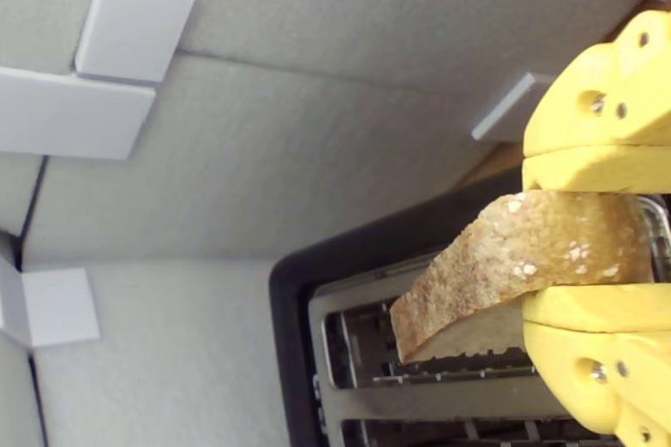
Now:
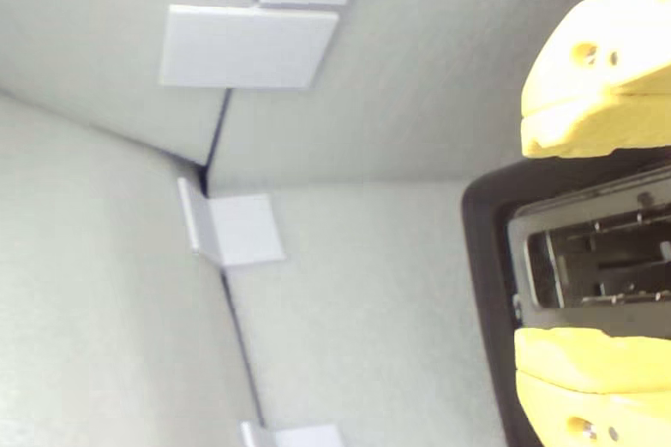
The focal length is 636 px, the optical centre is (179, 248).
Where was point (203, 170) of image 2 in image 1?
[18, 242]
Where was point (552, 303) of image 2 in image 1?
[346, 383]
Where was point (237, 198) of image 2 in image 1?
[53, 272]
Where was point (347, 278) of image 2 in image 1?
[163, 357]
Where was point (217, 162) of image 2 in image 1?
[33, 233]
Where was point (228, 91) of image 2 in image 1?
[44, 158]
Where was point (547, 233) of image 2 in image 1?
[341, 312]
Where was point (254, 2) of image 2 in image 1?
[70, 70]
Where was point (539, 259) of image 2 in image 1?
[335, 339]
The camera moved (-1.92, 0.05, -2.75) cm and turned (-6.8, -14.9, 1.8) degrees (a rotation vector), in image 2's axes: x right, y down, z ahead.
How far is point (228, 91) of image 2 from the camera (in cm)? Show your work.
Match in image 1: (44, 158)
Lens distortion: small
With the camera's turn undone = (44, 158) rotated by (6.8, 14.9, -1.8) degrees = (206, 83)
Shift in x = 206 - 228 = -22 px
Pixels from centre = 206 - 179 = 27 px
Depth = (focal length * move right - pixels from centre * move ahead) / shift = (636 * (-1.92) - 27 * (-2.75)) / (-22) = (-1221.12 - (-74.25)) / (-22) = -1146.87 / (-22) = 52.1 cm
